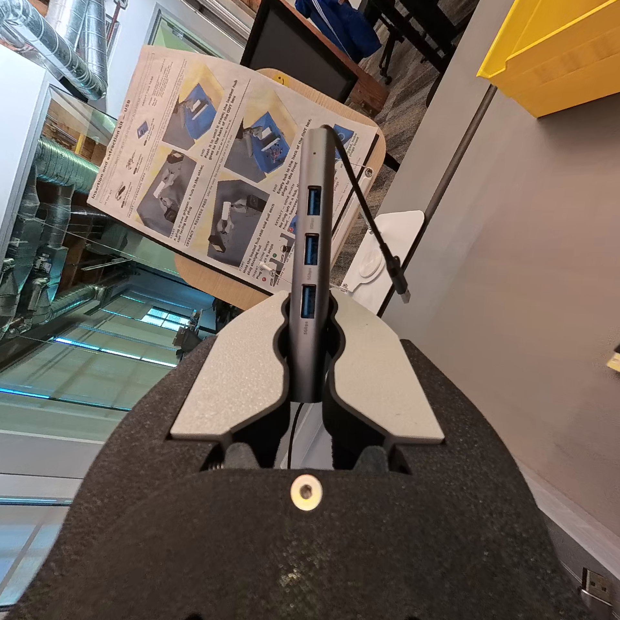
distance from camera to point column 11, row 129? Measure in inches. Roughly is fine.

Its depth is about 73 inches.

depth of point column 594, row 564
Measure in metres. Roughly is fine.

It's roughly 0.18 metres from the lens.

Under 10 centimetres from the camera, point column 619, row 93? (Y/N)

N

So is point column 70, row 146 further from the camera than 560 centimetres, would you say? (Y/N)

N

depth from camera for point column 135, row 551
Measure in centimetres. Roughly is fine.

Point column 135, row 551 sits about 4 centimetres away.

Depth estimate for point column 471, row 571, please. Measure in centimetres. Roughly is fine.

Maybe 4 centimetres.

